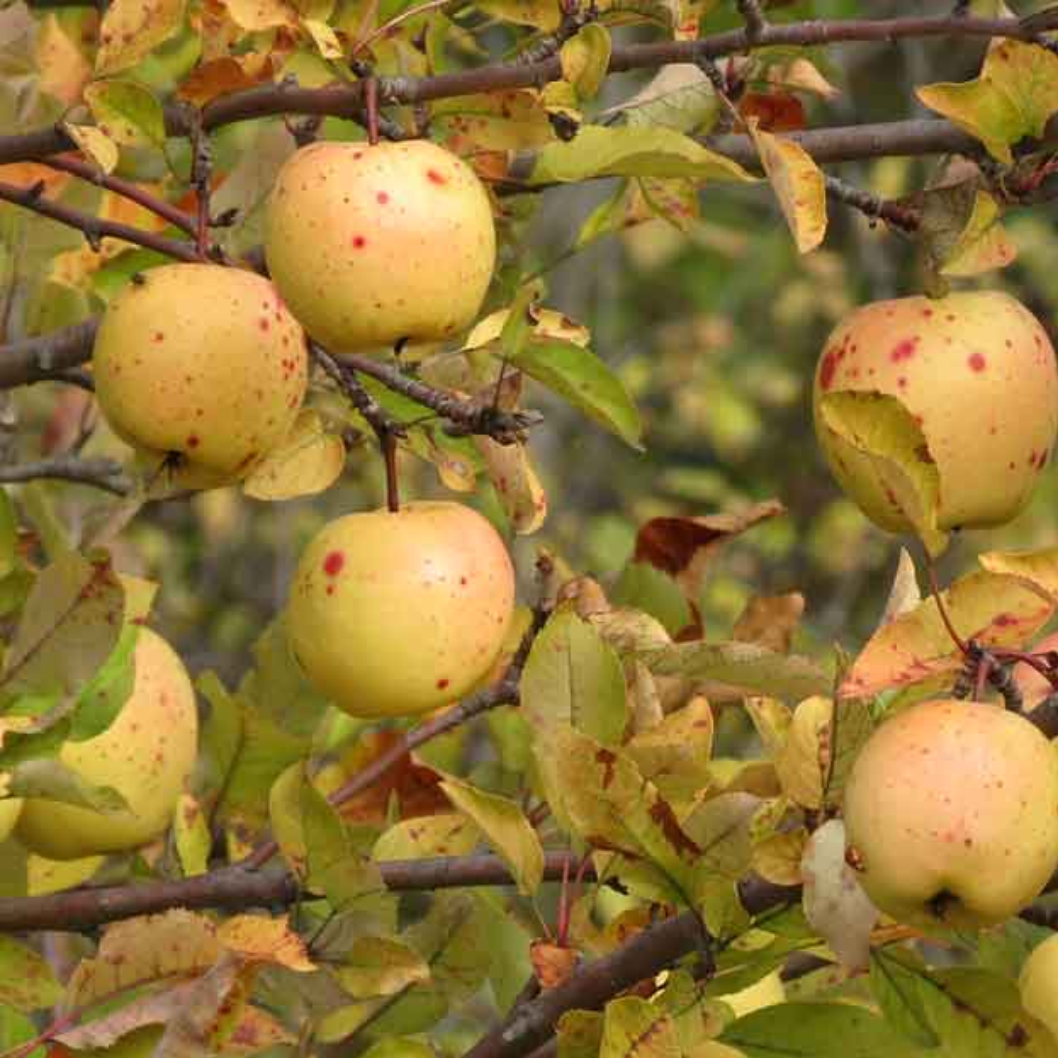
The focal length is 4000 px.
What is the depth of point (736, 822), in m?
1.139
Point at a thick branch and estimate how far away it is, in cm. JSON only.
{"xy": [588, 994], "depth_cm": 118.6}
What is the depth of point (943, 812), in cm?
107.0
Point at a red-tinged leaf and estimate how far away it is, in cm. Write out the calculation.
Location: (933, 639)
Opposite edges: (839, 688), (1035, 593)
Size in pixels = √((1035 − 839)² + (688 − 593)²) = 218 px
True size ≈ 6.1 cm
Depth = focal length × true size / size in pixels = 4000 × 6.1 / 218 = 111.9 cm
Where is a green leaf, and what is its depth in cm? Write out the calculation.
Location: (632, 157)
Opposite edges: (537, 155), (748, 172)
Size in pixels = √((748 − 537)² + (172 − 155)²) = 212 px
True size ≈ 6.5 cm
Depth = focal length × true size / size in pixels = 4000 × 6.5 / 212 = 122.6 cm
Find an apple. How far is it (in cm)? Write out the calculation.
Location: (948, 399)
Opposite edges: (841, 321), (1040, 471)
Size in pixels = √((1040 − 841)² + (471 − 321)²) = 249 px
True size ≈ 8.1 cm
Depth = focal length × true size / size in pixels = 4000 × 8.1 / 249 = 130.1 cm
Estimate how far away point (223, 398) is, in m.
1.255
